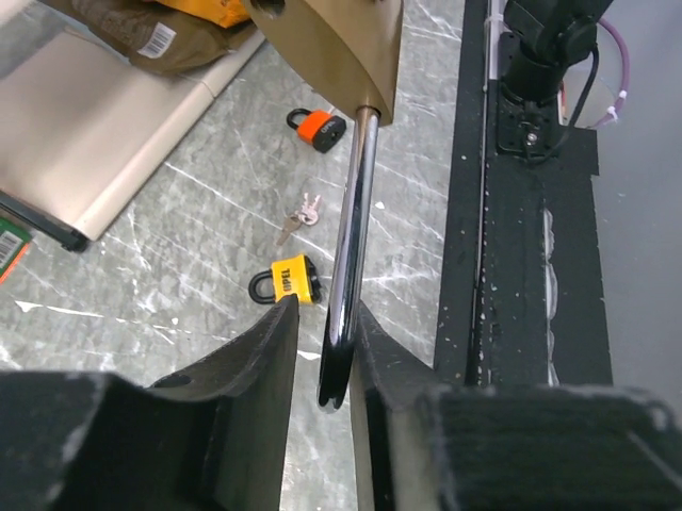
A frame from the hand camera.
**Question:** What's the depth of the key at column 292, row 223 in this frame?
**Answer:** 0.454 m

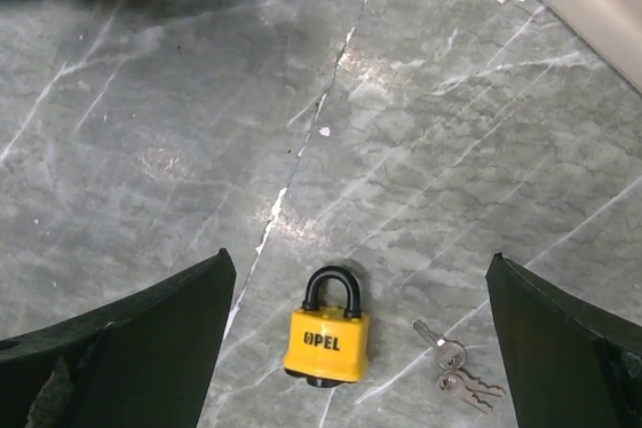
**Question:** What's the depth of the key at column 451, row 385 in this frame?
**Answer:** 0.278 m

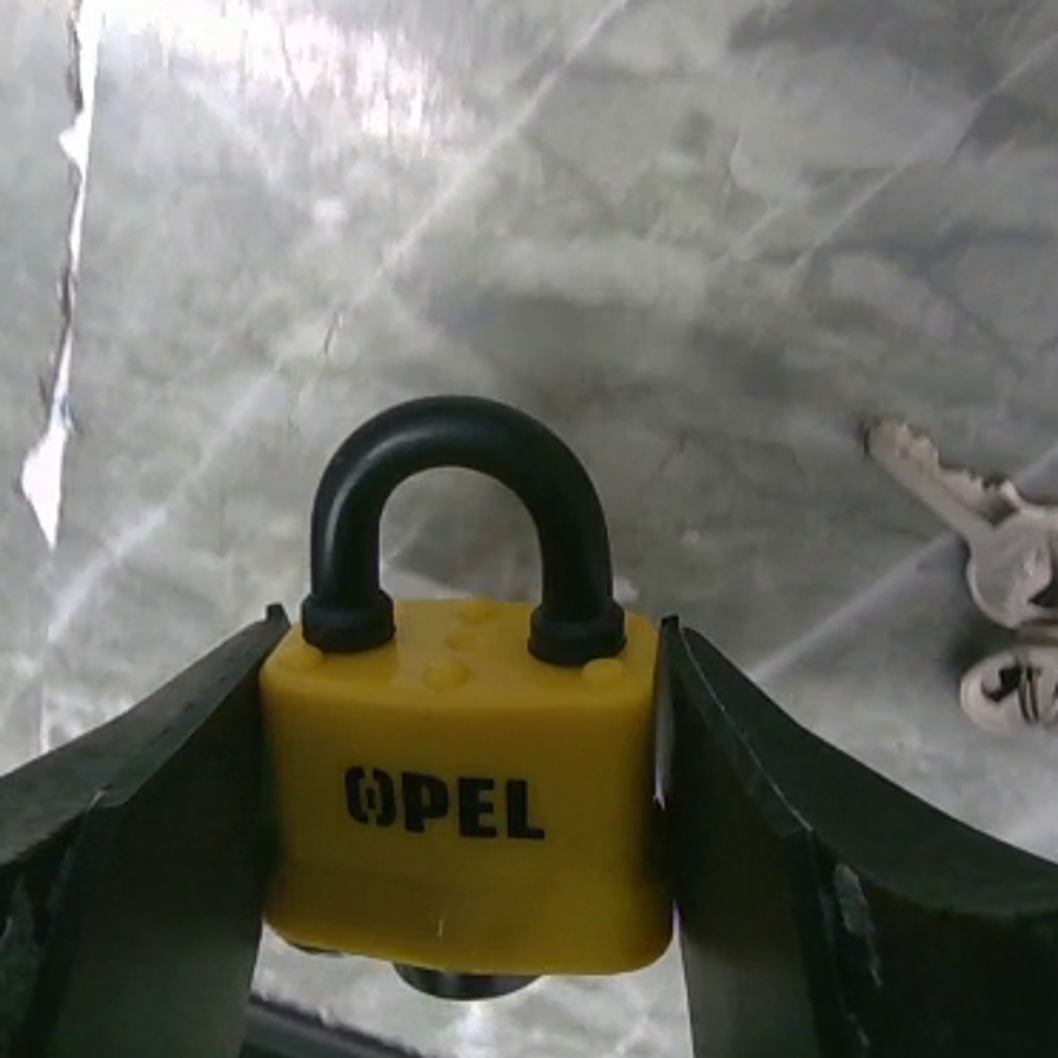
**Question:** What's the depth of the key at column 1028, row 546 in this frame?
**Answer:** 0.145 m

